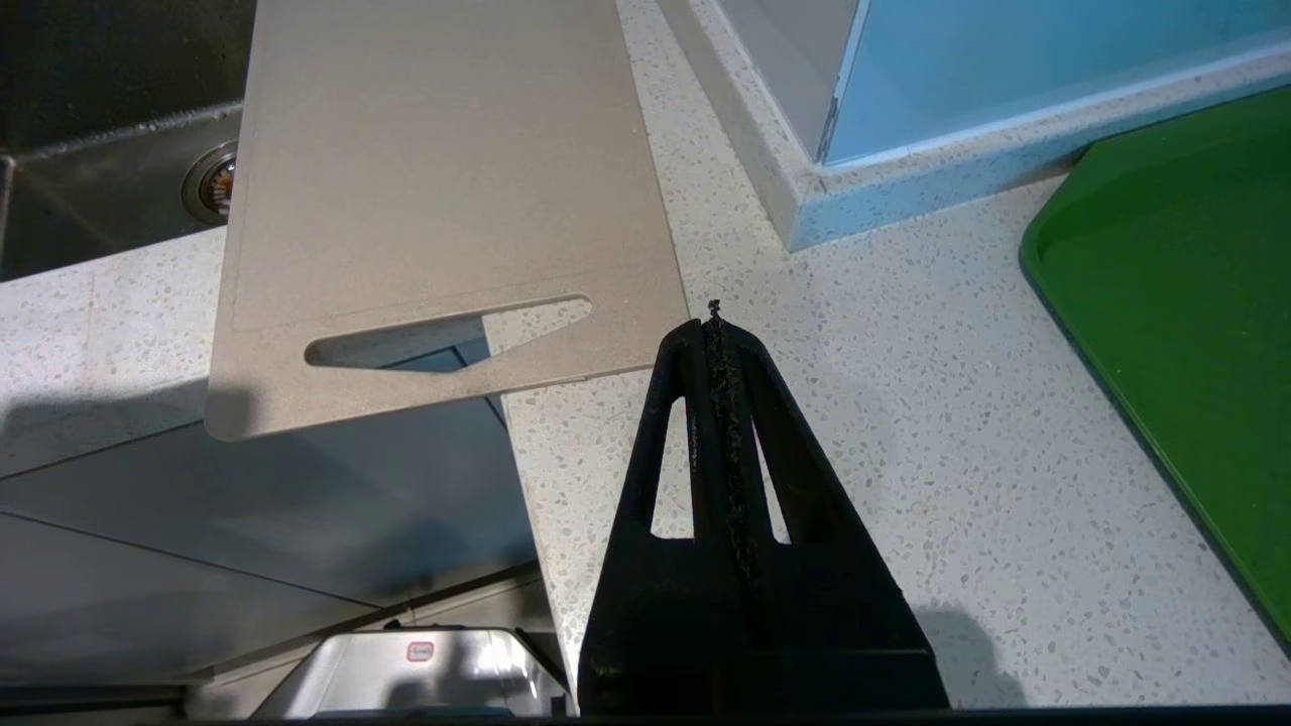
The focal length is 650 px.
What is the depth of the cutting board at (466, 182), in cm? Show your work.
Actual size ≈ 24.6 cm
Edges: (229, 224), (649, 150)
Size in pixels = √((649 - 229)² + (224 - 150)²) = 426 px
Distance from the camera = focal length · actual size / size in pixels = 650 · 24.6 / 426 = 37.5 cm
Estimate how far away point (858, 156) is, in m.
0.318
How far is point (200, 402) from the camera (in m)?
0.343
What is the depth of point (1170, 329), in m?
0.323
